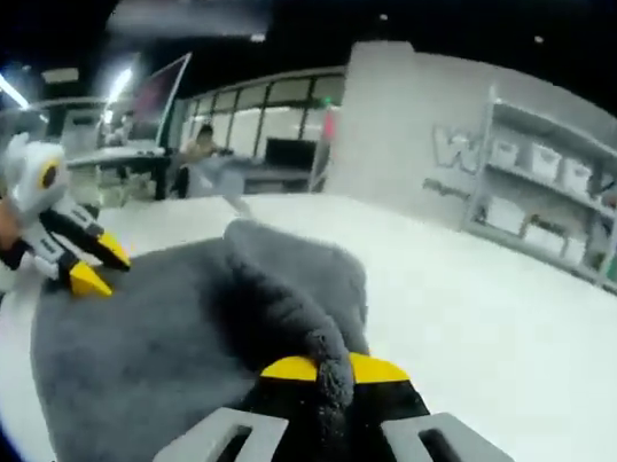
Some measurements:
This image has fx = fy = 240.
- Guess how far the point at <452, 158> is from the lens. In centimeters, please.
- Estimated at 218.6 cm.
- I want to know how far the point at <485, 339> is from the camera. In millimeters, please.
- The camera is 199 mm from the point at <485, 339>.
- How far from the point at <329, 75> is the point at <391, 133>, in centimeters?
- Around 170.5 cm, point to point.
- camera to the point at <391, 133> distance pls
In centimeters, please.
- Its depth is about 248.5 cm.
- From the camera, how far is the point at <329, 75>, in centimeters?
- Somewhere near 328.2 cm.
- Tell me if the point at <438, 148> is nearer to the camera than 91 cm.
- no
